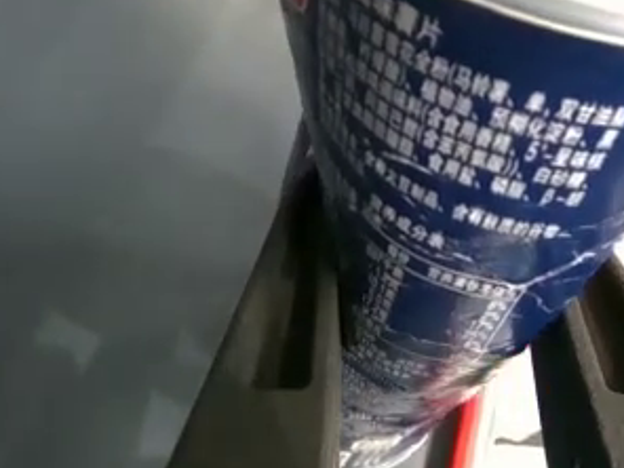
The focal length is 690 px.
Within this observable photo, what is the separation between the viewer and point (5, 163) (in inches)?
10.25

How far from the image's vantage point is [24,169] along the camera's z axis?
259 millimetres

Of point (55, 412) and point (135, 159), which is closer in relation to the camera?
point (55, 412)

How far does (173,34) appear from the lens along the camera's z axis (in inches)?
11.73

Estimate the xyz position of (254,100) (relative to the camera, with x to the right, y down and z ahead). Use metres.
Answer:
(-0.023, -0.055, 0.284)

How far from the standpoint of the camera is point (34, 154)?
0.263 m

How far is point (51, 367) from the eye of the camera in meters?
0.226

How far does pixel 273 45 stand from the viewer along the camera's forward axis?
0.300 m

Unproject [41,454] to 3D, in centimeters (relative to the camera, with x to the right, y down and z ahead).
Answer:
(-7.9, 6.5, 21.4)

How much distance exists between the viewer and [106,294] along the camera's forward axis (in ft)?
0.783

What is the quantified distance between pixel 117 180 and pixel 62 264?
3.7 cm

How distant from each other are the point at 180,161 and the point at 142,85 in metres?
0.041

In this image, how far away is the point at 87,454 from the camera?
0.704 ft

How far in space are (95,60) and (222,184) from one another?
80 mm

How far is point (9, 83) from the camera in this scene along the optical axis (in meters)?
0.278

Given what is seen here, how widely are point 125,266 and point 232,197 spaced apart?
4.6cm

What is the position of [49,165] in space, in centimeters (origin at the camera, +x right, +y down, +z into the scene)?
(-9.5, -2.5, 26.1)

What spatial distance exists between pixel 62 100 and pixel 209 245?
0.285 ft

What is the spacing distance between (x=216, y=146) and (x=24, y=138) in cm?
7.0
